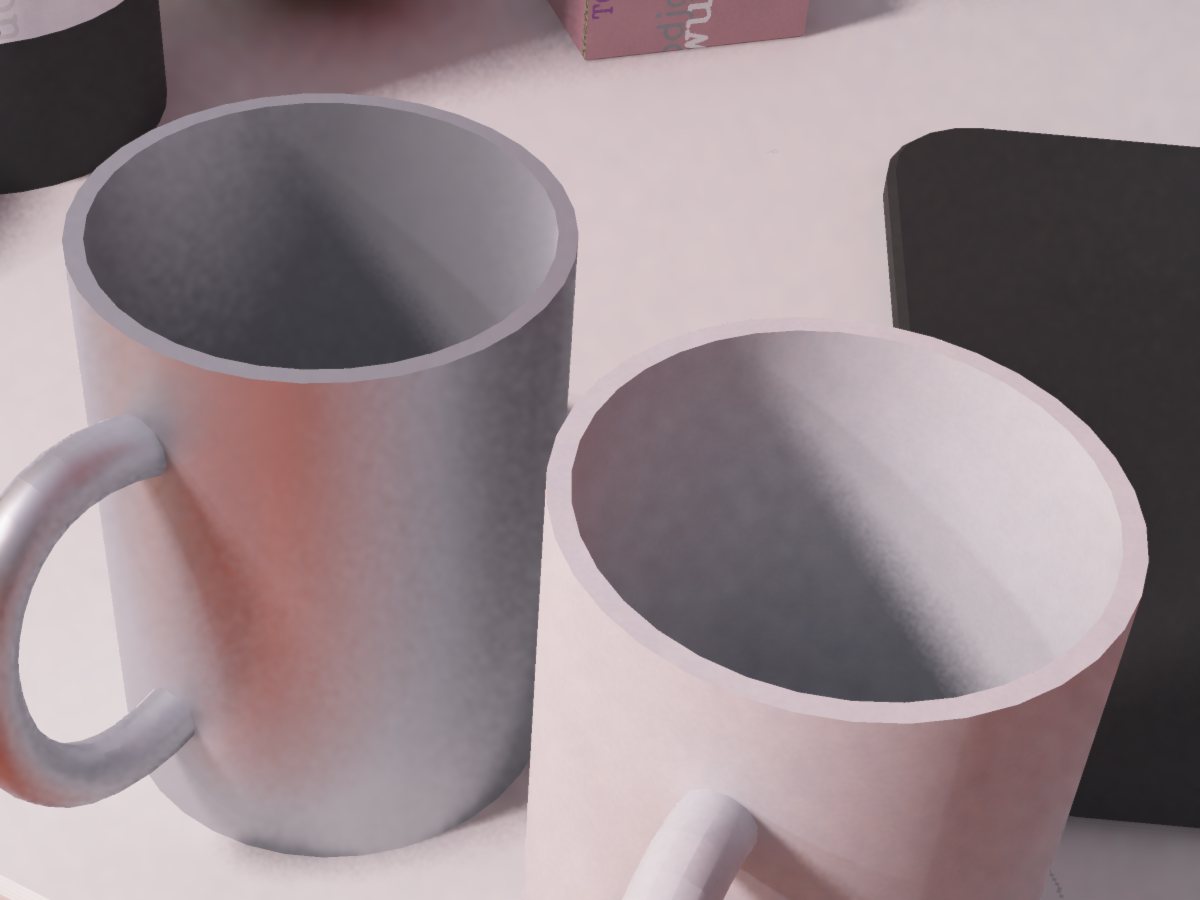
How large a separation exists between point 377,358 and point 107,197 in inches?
2.66

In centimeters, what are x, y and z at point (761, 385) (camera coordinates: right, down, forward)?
(2.2, -0.9, 27.0)

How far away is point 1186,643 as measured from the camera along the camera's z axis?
36.9cm

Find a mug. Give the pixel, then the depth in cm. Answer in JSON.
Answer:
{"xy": [308, 498], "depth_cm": 27.9}

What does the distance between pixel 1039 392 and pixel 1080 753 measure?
0.158 ft

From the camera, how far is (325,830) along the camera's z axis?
327mm

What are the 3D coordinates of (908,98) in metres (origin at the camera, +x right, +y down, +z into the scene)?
(0.084, -0.095, 0.536)

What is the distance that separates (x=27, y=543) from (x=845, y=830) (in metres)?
0.12

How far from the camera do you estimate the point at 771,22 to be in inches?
21.69

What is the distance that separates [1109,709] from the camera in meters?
0.35

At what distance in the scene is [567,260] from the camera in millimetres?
291

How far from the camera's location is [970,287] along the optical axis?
0.45m

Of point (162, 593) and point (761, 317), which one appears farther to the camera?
point (761, 317)

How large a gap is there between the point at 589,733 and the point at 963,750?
0.04 metres

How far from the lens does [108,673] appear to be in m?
0.36

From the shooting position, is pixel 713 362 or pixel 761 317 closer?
pixel 713 362

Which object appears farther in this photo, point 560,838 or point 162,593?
point 162,593

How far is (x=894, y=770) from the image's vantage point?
21.7 cm
